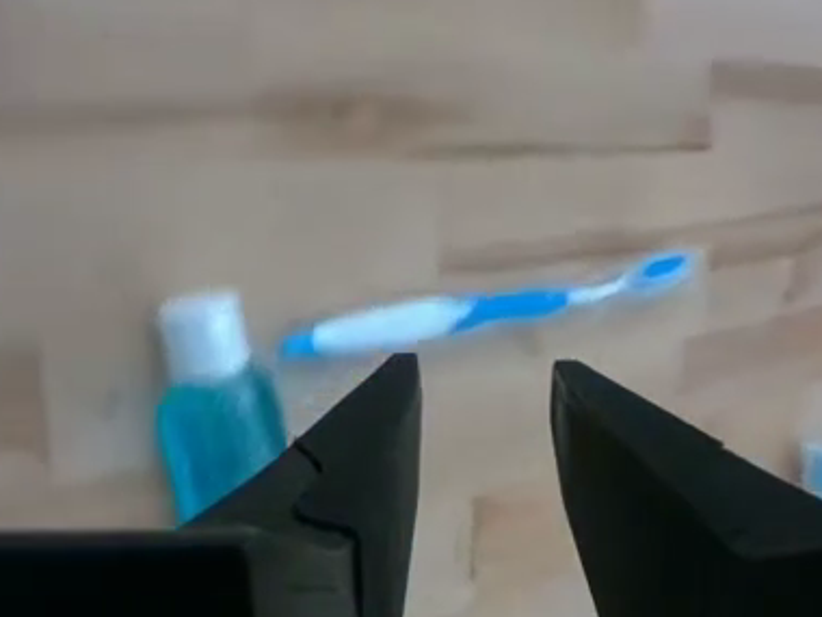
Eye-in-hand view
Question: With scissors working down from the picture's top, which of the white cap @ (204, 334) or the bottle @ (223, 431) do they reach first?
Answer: The white cap

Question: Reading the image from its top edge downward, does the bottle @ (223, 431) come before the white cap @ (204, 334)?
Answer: No

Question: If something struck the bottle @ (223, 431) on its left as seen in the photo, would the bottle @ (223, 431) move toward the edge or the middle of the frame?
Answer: The middle

